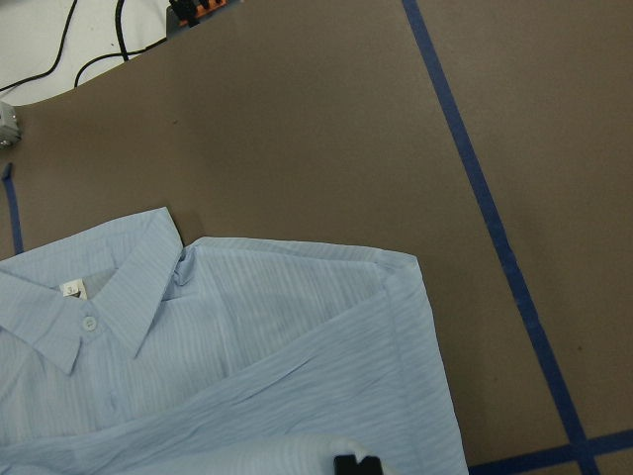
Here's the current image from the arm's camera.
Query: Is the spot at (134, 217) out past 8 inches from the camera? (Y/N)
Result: Y.
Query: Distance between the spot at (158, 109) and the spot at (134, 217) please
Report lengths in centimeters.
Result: 9.9
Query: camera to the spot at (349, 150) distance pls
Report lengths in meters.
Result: 0.350
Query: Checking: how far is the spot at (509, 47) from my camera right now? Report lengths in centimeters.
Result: 32.8
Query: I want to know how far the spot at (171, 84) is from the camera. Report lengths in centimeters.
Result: 40.6
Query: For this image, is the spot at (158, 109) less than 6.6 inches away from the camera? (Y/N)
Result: N.
